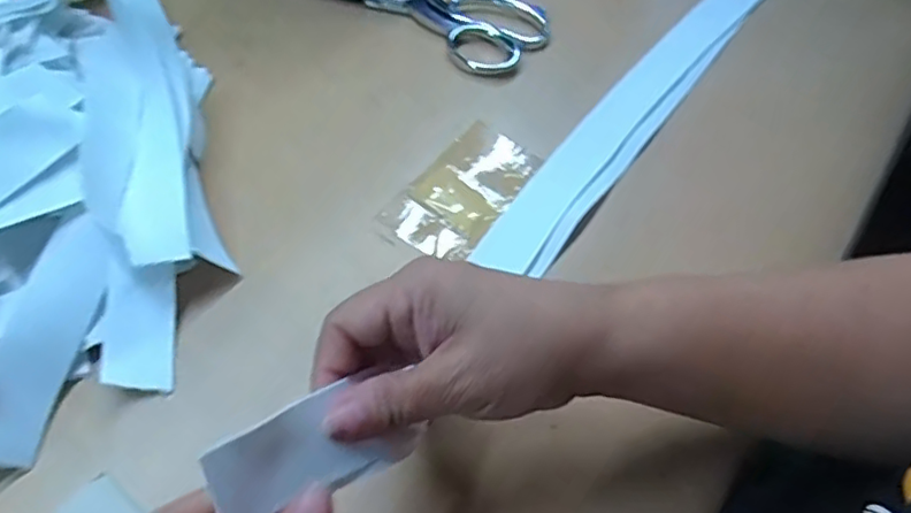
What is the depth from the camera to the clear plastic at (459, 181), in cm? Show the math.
Opposite edges: (503, 134), (411, 248)
True span across the line of sight ≈ 8.7 cm
Span in the image = sqrt((503 - 411)^2 + (248 - 134)^2) = 146 px
Focal length ≈ 680 px
Depth = focal length * true span / span in the image = 680 * 8.7 / 146 = 40.5 cm
